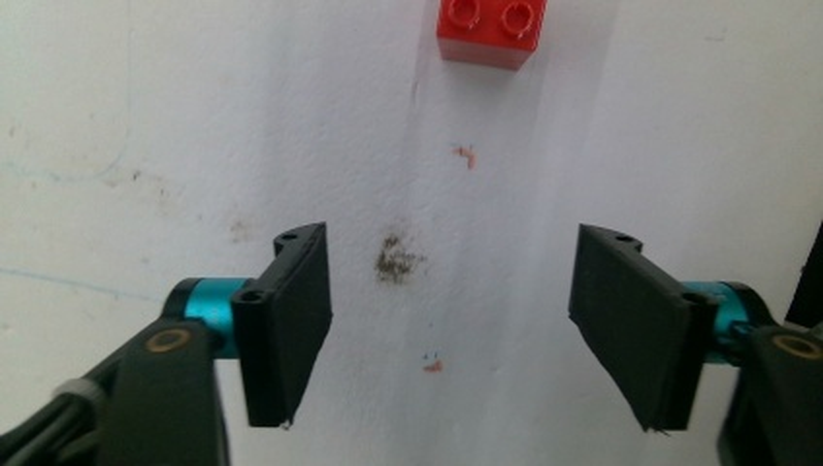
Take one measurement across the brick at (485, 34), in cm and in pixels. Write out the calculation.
Real size ≈ 3.1 cm
Opposite edges: (437, 34), (538, 34)
Size in the image = 538 - 437 = 101 px
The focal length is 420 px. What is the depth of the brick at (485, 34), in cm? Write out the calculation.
Distance from the camera = focal length × real size / size in the image = 420 × 3.1 / 101 = 12.9 cm
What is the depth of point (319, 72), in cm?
17.7
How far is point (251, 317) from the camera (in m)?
0.072
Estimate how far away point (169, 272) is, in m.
0.202
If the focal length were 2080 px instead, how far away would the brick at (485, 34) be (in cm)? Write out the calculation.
Distance from the camera = focal length × real size / size in the image = 2080 × 3.1 / 101 = 63.8 cm
